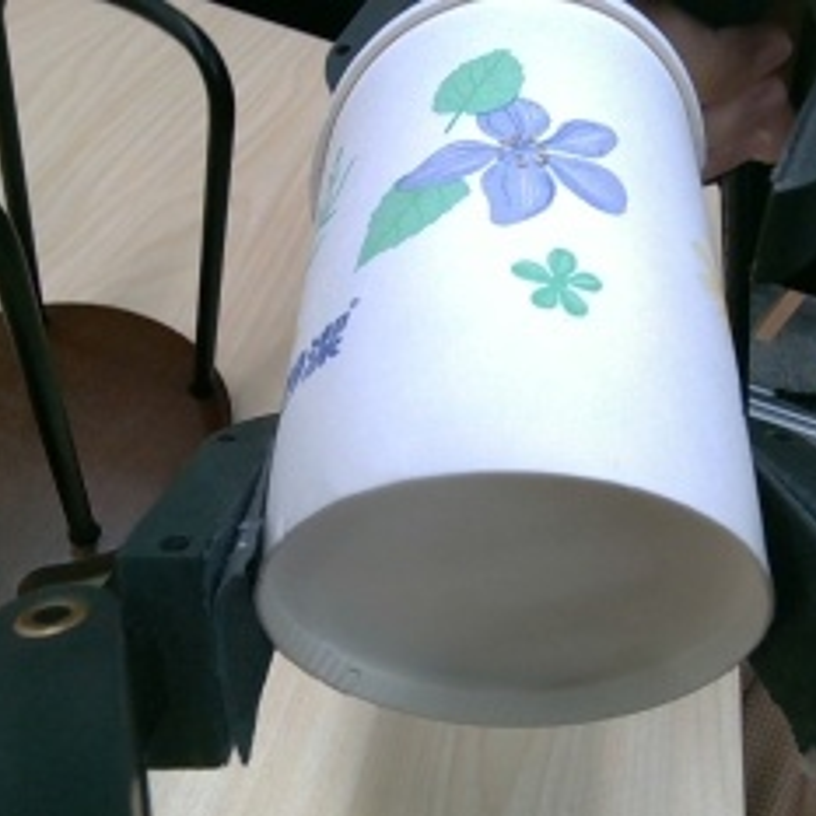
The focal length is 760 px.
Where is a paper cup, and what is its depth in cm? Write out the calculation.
Location: (513, 579)
Edge pixels: (295, 362), (733, 362)
Size in the image = 733 - 295 = 438 px
Actual size ≈ 4.3 cm
Distance from the camera = focal length * actual size / size in the image = 760 * 4.3 / 438 = 7.5 cm
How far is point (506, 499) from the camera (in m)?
0.060
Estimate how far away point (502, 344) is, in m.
0.064
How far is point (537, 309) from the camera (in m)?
0.066
